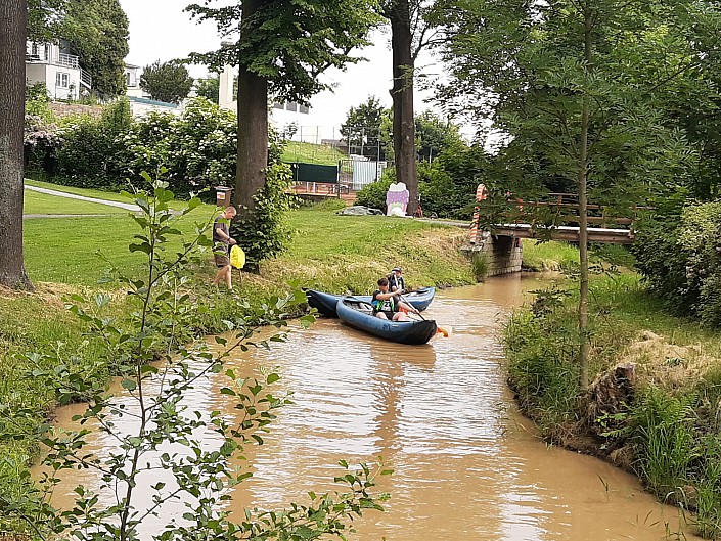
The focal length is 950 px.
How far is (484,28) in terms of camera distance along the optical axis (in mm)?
11344

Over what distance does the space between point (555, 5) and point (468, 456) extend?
15.6ft

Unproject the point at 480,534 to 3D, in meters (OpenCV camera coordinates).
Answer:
(0.90, 1.98, 7.13)

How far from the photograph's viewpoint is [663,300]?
13651 mm

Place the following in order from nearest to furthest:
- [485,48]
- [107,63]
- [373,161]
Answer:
1. [485,48]
2. [373,161]
3. [107,63]

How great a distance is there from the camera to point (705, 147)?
535 inches

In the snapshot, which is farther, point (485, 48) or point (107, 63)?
point (107, 63)

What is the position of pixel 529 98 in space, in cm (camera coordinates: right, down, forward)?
(175, -179, 985)

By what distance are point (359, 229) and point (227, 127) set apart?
432 inches

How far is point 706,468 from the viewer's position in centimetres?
760

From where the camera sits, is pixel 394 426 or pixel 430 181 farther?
pixel 430 181

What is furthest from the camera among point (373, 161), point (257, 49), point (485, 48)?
point (373, 161)

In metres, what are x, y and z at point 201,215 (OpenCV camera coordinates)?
(-4.19, -1.46, 25.11)

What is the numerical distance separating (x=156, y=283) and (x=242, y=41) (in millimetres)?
12324

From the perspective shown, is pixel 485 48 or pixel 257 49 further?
pixel 257 49

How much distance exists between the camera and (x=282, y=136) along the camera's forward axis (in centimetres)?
3592

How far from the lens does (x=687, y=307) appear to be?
12.5 m

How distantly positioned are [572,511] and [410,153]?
23189 mm

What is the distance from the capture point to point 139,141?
35.4m

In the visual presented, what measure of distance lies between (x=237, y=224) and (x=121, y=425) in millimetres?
7416

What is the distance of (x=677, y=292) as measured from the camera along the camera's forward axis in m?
12.7

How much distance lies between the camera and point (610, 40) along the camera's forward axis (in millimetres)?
10011

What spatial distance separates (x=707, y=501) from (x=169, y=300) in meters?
4.94
